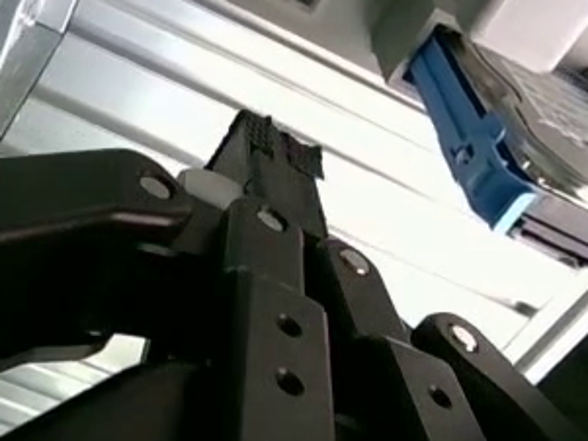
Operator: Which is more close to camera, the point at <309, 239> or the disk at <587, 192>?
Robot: point at <309, 239>
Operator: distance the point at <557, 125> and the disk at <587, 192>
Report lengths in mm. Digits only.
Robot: 42
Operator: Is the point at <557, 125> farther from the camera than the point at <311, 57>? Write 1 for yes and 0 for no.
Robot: 0
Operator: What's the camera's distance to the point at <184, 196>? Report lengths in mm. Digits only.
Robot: 112
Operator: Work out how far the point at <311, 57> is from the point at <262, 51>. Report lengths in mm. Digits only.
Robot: 23
